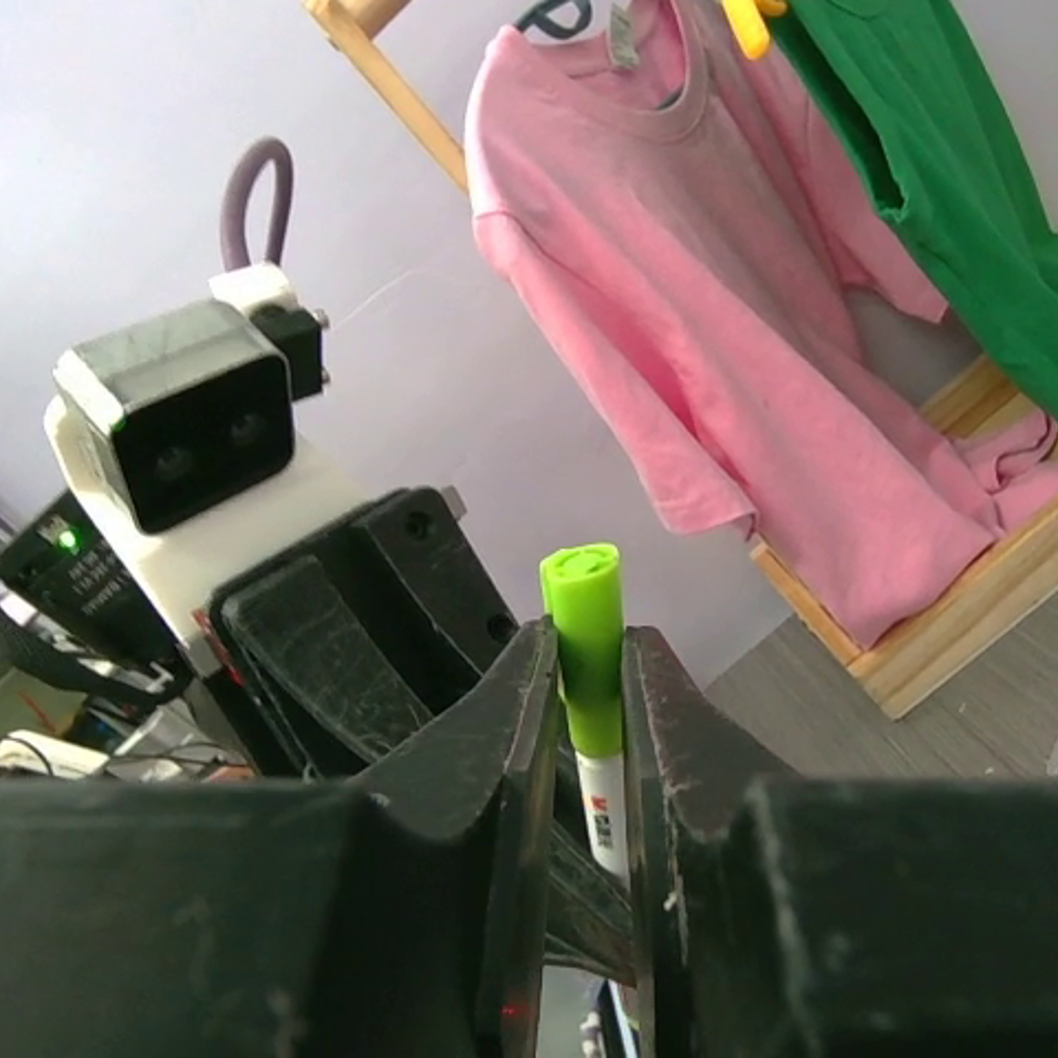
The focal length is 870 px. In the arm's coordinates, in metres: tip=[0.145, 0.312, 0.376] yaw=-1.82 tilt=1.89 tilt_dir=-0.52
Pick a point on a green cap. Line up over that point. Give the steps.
Green cap: at (583, 605)
Spot straight below the gripper: below the picture
Offset right in the picture ≈ 0.008 m
Offset up in the picture ≈ -0.010 m (measured parallel to the ground, though from here the point appears above the landing spot)
Picture right, in the arm's axes = (cos(yaw), sin(yaw)) = (cos(-1.82), sin(-1.82)) = (-0.247, -0.969)
Picture up, in the arm's axes = (-sin(yaw), cos(yaw)) = (0.969, -0.247)
Move = offset right × picture right + offset up × picture up = 0.008 × (-0.247, -0.969) + (-0.010) × (0.969, -0.247) = (-0.012, -0.005) m
Goal = tip + move = (0.145, 0.312) + (-0.012, -0.005) = (0.133, 0.307) m
Length of the move = √((-0.012)² + (-0.005)²) = 0.013 m
Lined up before the move (within 0.02 m)? 0.013 < 0.02, so yes
